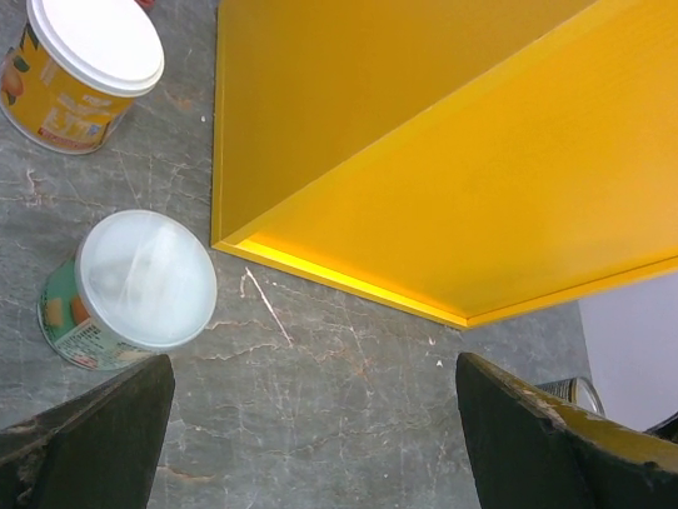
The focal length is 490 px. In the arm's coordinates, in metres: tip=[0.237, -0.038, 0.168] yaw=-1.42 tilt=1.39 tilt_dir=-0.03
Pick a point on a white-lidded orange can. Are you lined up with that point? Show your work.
White-lidded orange can: pixel (88, 56)
Spot straight below the gripper: (96, 431)
Error right in the image ≈ -0.064 m
Error up in the image ≈ 0.159 m
Image right, in the arm's axes = (cos(yaw), sin(yaw)) = (cos(-1.42), sin(-1.42)) = (0.150, -0.989)
Image up, in the arm's axes = (-sin(yaw), cos(yaw)) = (0.989, 0.150)
Move = error right × image right + error up × image up = -0.064 × (0.150, -0.989) + 0.159 × (0.989, 0.150) = (0.148, 0.087) m
New position = tip + move = (0.237, -0.038) + (0.148, 0.087) = (0.385, 0.049) m
Distance to move = √(0.148² + 0.087²) = 0.172 m
Lined up (within 0.02 m)? 0.172 ≥ 0.02, so no
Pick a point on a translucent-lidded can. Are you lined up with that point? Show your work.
Translucent-lidded can: pixel (134, 294)
Spot straight below the gripper: (96, 431)
Error right in the image ≈ -0.019 m, after correcting for the viewing angle (in raw pixels, the point is right of the landing spot)
Error up in the image ≈ 0.049 m
Image right, in the arm's axes = (cos(yaw), sin(yaw)) = (cos(-1.42), sin(-1.42)) = (0.150, -0.989)
Image up, in the arm's axes = (-sin(yaw), cos(yaw)) = (0.989, 0.150)
Move = error right × image right + error up × image up = -0.019 × (0.150, -0.989) + 0.049 × (0.989, 0.150) = (0.046, 0.026) m
New position = tip + move = (0.237, -0.038) + (0.046, 0.026) = (0.283, -0.012) m
Distance to move = √(0.046² + 0.026²) = 0.053 m
Lined up (within 0.02 m)? 0.053 ≥ 0.02, so no
